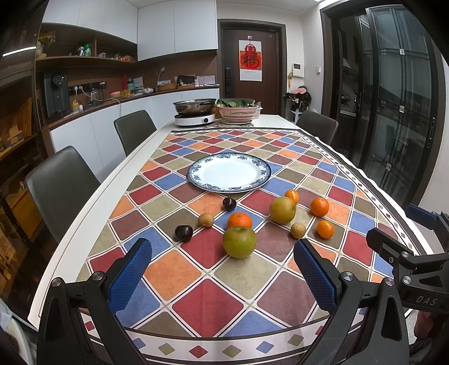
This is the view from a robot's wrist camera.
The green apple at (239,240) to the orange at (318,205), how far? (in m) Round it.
0.18
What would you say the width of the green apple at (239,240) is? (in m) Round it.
0.05
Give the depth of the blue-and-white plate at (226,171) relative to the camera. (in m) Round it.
0.46
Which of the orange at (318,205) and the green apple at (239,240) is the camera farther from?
orange
